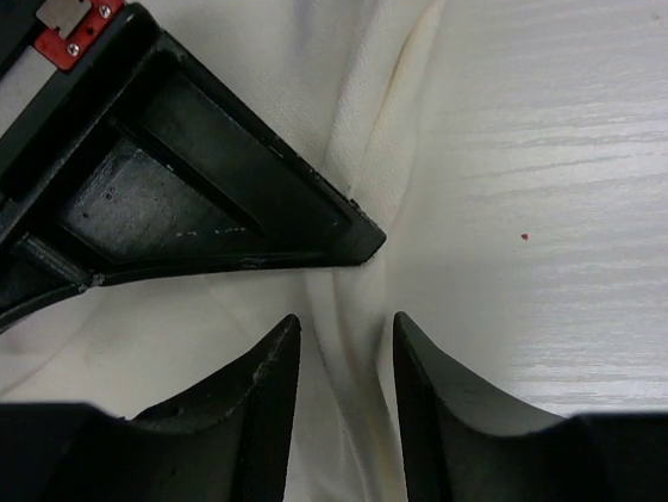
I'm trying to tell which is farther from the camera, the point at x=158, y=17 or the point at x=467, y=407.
the point at x=158, y=17
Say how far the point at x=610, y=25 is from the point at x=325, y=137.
9.2 cm
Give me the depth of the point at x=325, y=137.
16.2 cm
